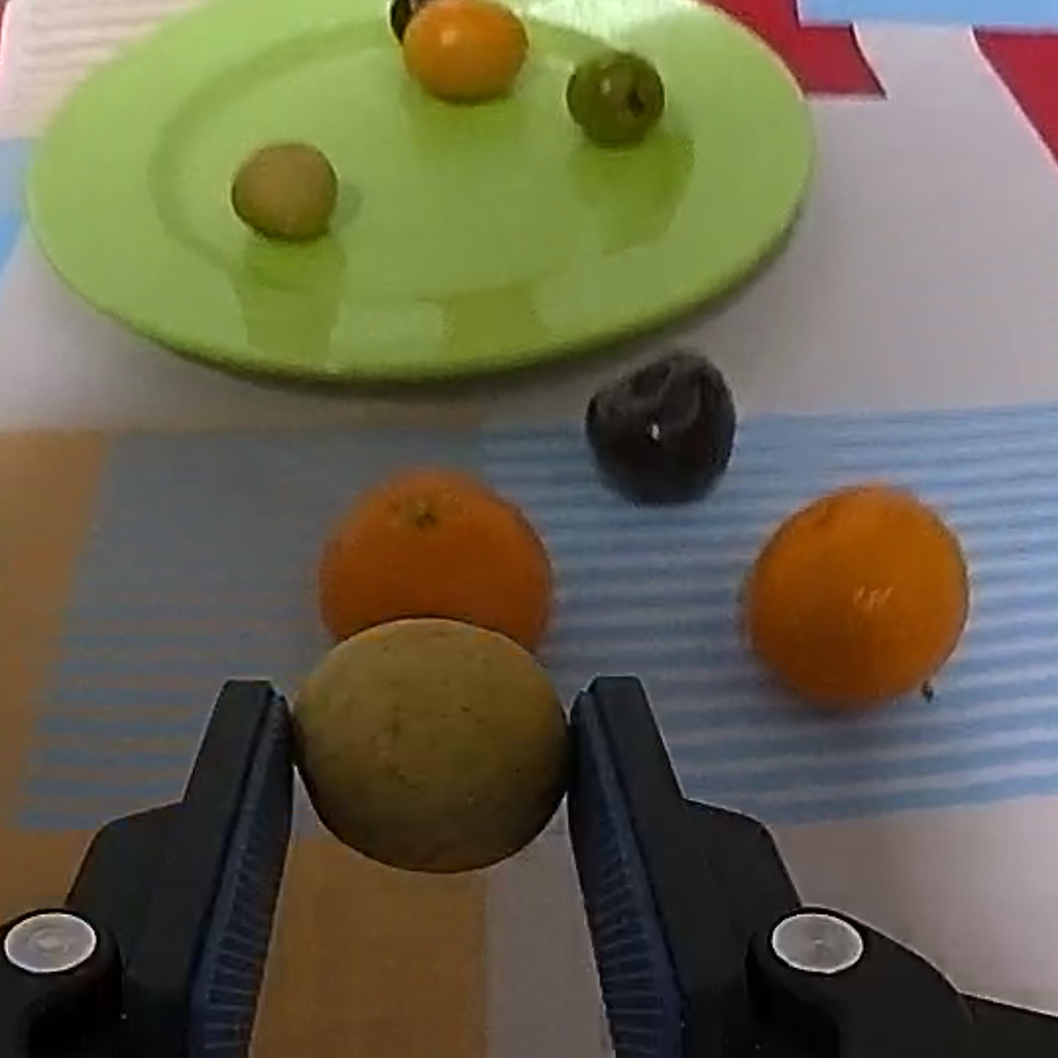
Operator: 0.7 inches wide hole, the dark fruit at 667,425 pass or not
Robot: No.
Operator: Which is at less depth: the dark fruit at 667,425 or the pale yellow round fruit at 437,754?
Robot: The pale yellow round fruit.
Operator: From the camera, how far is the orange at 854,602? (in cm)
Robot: About 18.9 centimeters.
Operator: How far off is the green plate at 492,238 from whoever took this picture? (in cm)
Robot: About 31.2 centimeters.
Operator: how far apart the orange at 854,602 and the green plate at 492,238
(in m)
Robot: About 0.153 meters.
